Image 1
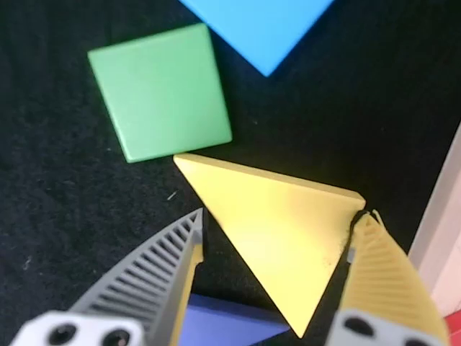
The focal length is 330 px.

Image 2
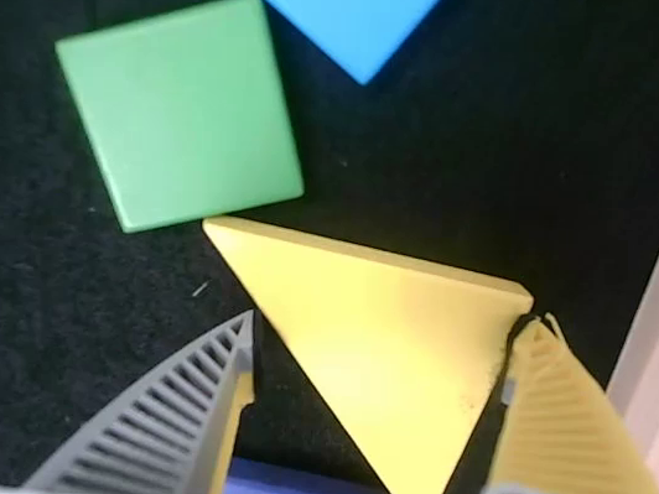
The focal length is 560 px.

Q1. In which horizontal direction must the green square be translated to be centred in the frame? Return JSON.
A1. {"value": "right"}

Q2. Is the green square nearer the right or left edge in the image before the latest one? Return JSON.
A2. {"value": "left"}

